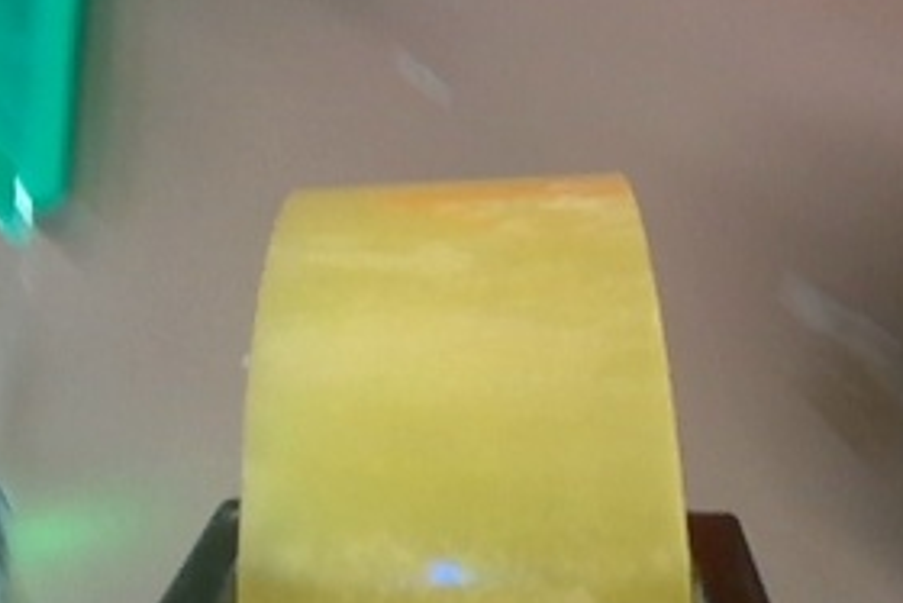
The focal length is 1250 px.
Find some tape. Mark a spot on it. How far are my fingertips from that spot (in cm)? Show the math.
Where the fingertips would meet: at (489, 575), depth ≈ 16.4 cm
Tape: at (459, 582), depth ≈ 12.7 cm
Ahead = object depth - fingertip depth = 12.7 - 16.4 = -3.7 cm
Right of the fingertips ≈ -0.1 cm
Down from the fingertips ≈ -1.3 cm
Total distance = √(ahead² + right² + down²) = √((-3.7)² + (-0.1)² + (-1.3)²) = 3.9 cm
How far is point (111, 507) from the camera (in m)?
0.763
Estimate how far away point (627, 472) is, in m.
0.132
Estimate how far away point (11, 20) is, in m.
0.806
